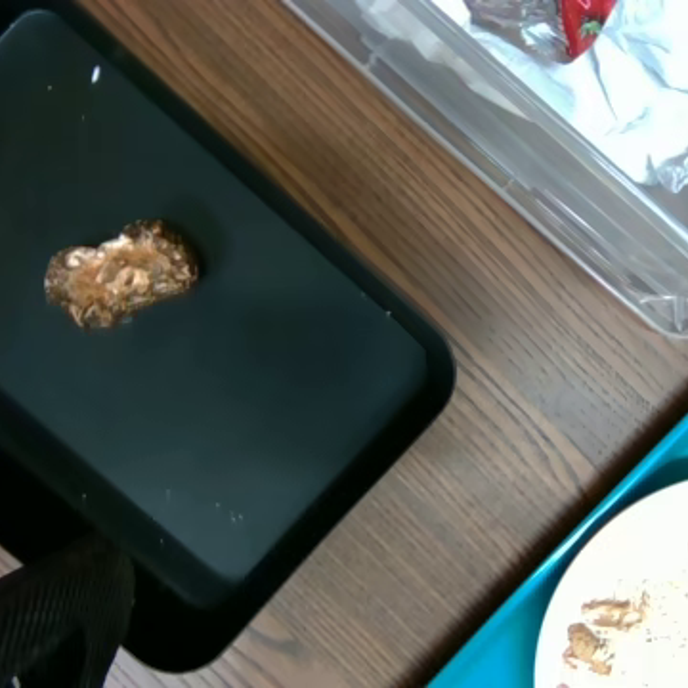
### How much lateral travel brings the tool tip in line with the black bin @ (257, 385)?
83 millimeters left.

### What's the depth to the black bin @ (257, 385)?
About 297 millimeters.

